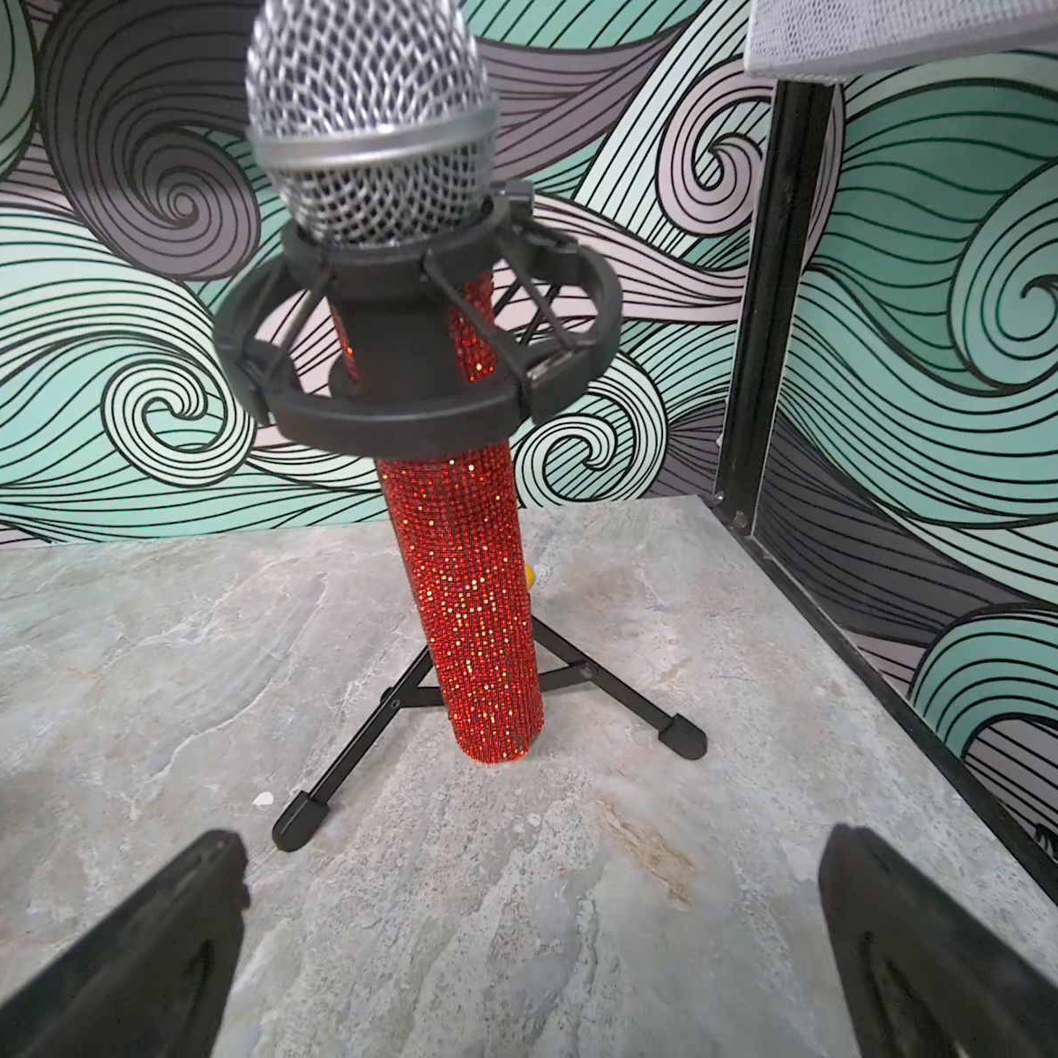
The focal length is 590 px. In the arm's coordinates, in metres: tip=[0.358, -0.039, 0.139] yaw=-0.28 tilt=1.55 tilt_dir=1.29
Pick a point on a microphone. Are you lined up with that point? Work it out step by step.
Microphone: at (470, 595)
Going straight down, the gripper lands: below the picture
Offset right in the picture ≈ -0.020 m
Offset up in the picture ≈ 0.122 m
Picture right, in the arm's axes = (cos(yaw), sin(yaw)) = (cos(-0.28), sin(-0.28)) = (0.961, -0.276)
Picture up, in the arm's axes = (-sin(yaw), cos(yaw)) = (0.276, 0.961)
Move = offset right · picture right + offset up · picture up = -0.020 · (0.961, -0.276) + 0.122 · (0.276, 0.961) = (0.014, 0.123) m
Goal = tip + move = (0.358, -0.039) + (0.014, 0.123) = (0.372, 0.084) m
Distance to move = √(0.014² + 0.123²) = 0.124 m
Lined up (within 0.02 m)? 0.124 ≥ 0.02, so no
